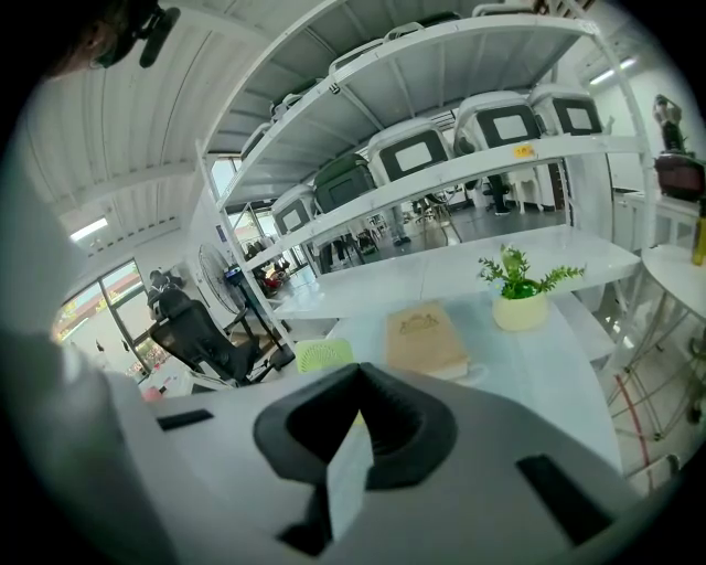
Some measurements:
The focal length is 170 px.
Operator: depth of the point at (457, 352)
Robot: 0.262 m
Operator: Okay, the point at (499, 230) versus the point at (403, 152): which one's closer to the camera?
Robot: the point at (403, 152)
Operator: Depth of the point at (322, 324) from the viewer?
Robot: 2.127 m
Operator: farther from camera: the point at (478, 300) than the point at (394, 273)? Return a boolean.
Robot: false
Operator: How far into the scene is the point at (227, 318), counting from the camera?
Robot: 2.888 m
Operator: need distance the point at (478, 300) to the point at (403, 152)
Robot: 0.577 m
